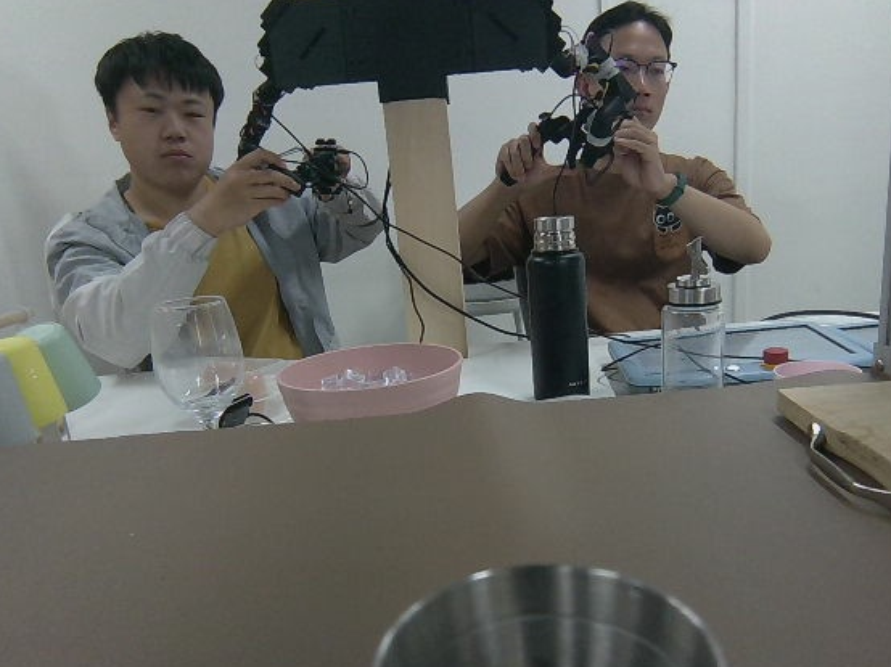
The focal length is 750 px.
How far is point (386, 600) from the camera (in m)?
0.334
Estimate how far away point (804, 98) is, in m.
2.383
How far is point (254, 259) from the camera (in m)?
1.415
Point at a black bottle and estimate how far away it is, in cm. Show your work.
Location: (557, 267)
Opposite edges: (529, 308), (586, 306)
Size in the image = sqrt((586 - 529)^2 + (308 - 306)^2) = 57 px
Actual size ≈ 7.0 cm
Distance = focal length * actual size / size in the image = 750 * 7.0 / 57 = 92.1 cm
